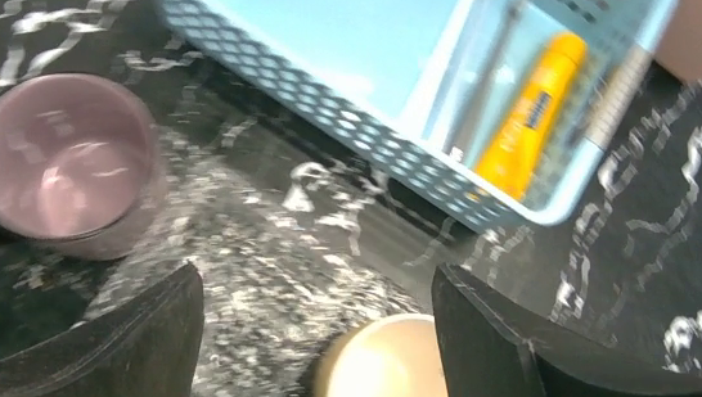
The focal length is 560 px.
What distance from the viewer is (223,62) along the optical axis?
1.253 feet

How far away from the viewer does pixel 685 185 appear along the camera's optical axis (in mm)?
439

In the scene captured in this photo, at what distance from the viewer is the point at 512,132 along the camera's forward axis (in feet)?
1.28

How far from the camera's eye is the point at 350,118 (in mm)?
336

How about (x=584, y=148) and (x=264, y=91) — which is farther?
(x=264, y=91)

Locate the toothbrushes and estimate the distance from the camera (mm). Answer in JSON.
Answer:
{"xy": [449, 48], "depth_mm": 423}

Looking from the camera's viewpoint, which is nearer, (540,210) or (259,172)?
(540,210)

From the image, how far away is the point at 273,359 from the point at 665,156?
0.34 metres

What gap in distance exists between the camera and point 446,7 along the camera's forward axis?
434mm

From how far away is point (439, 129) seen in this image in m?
0.40

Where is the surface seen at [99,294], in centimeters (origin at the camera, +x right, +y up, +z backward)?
(-15.6, -6.0, -33.6)

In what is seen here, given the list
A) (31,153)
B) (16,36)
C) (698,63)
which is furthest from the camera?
(698,63)

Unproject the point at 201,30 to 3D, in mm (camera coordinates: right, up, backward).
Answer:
(-97, 108, -355)

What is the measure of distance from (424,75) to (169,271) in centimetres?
22.7

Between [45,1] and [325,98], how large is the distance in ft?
0.71

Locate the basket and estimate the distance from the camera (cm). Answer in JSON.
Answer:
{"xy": [320, 95], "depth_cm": 33.5}

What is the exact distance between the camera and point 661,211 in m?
0.43

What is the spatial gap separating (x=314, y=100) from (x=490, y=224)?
138mm

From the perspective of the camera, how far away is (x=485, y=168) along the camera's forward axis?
1.288ft
